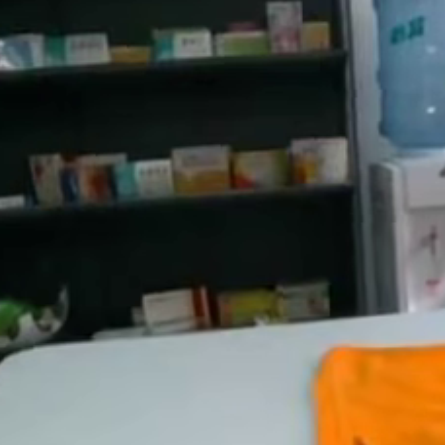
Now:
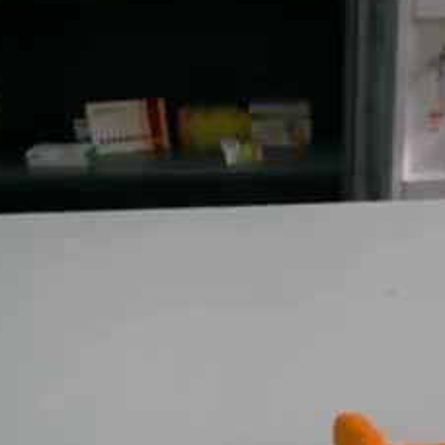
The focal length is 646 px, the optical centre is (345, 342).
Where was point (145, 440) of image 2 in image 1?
[226, 430]
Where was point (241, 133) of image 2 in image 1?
[269, 310]
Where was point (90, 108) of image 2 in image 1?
[145, 298]
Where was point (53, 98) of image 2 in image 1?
[112, 297]
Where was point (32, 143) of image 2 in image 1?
[97, 329]
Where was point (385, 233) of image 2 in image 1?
[373, 333]
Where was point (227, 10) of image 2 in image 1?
[257, 216]
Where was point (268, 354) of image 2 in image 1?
[297, 392]
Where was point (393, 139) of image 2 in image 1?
[399, 304]
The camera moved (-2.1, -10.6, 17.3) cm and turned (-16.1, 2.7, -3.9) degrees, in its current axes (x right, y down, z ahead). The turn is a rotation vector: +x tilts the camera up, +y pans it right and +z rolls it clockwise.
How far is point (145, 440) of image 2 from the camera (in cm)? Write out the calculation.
Same point in image 1: (226, 430)
Lens distortion: small
Without the rotation = (226, 430) rotated by (16.1, -2.7, 3.9) degrees = (194, 238)
Parallax in y = 238 - 440 = -202 px
Pixels from centre = 238 - 342 = -104 px
Depth = (focal length · move down - pixels from centre · move ahead) / parallax = (646 · (-10.6) - (-104) · 17.3) / (-202) = (-6847.6 - (-1799.2)) / (-202) = -5048.4 / (-202) = 25.0 cm
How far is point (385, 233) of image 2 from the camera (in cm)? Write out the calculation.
Same point in image 1: (373, 333)
Lens distortion: small
Without the rotation = (373, 333) rotated by (16.1, -2.7, 3.9) degrees = (350, 147)
Parallax in y = 147 - 233 = -86 px
Pixels from centre = 147 - 342 = -195 px
Depth = (focal length · move down - pixels from centre · move ahead) / parallax = (646 · (-10.6) - (-195) · 17.3) / (-86) = (-6847.6 - (-3373.5)) / (-86) = -3474.1 / (-86) = 40.4 cm
